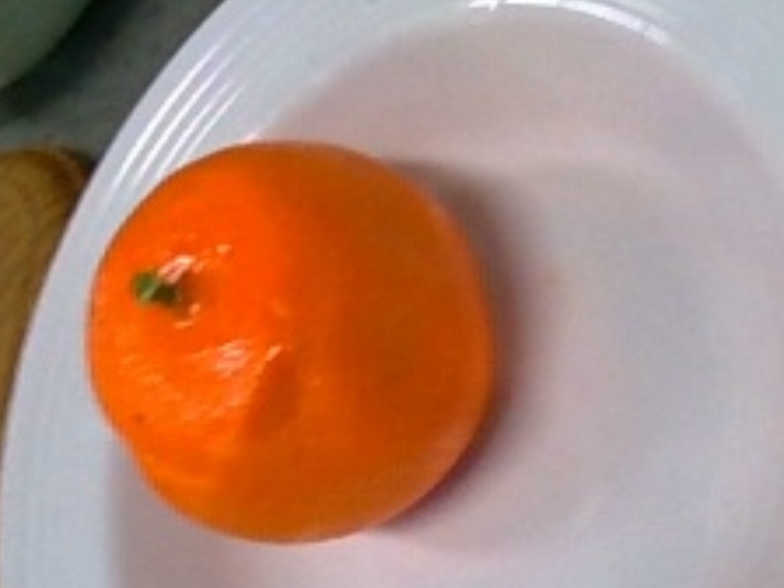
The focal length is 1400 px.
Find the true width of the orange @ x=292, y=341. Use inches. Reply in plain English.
Edge to edge, the orange @ x=292, y=341 spans 2.9in.
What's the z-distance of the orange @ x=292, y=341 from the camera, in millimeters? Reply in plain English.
The z-distance from the camera to the orange @ x=292, y=341 is 230mm.
